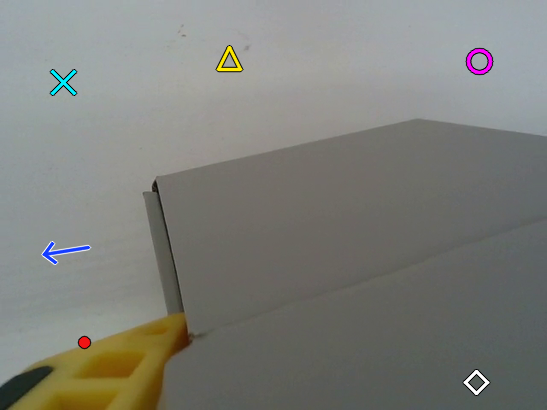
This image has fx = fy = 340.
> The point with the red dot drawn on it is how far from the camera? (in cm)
15.1 cm
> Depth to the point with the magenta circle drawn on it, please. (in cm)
23.3 cm
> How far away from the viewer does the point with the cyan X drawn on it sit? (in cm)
17.1 cm
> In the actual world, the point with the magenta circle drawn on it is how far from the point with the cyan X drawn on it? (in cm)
26.4 cm
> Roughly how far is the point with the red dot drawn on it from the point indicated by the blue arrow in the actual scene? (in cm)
4.5 cm
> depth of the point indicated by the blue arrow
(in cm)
15.5 cm
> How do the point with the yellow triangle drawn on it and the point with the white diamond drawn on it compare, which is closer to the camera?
the point with the white diamond drawn on it
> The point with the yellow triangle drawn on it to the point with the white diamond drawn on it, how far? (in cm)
18.8 cm
